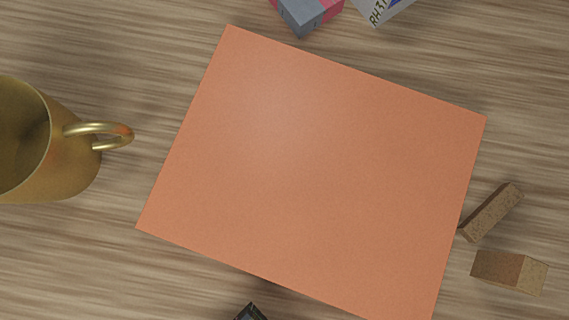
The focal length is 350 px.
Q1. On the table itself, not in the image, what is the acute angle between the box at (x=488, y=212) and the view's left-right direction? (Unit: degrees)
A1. 41 degrees

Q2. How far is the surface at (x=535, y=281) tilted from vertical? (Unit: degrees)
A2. 90 degrees

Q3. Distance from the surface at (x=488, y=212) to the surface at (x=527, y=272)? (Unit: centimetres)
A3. 6.8 centimeters

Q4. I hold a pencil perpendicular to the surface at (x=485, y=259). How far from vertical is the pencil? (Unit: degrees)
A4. 90 degrees

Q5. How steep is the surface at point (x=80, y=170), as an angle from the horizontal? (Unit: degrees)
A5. 85 degrees

